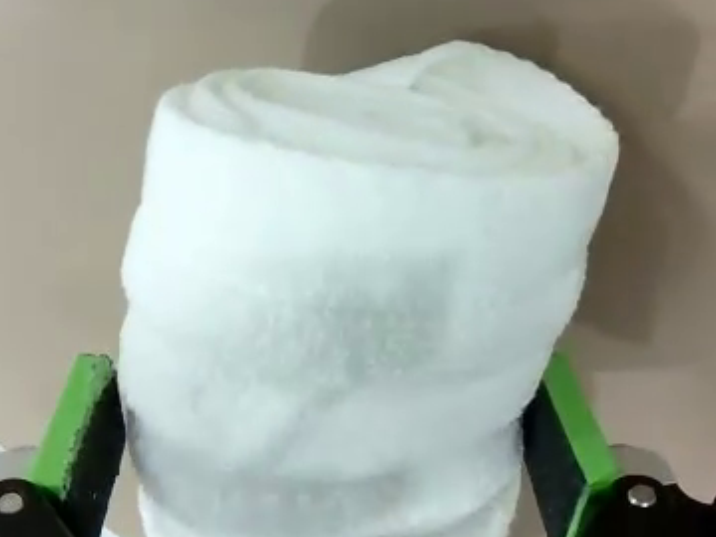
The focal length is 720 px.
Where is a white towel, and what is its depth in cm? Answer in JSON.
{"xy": [362, 279], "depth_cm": 9.3}
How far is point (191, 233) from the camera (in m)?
0.095
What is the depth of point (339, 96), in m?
0.106
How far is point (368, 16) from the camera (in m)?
0.159
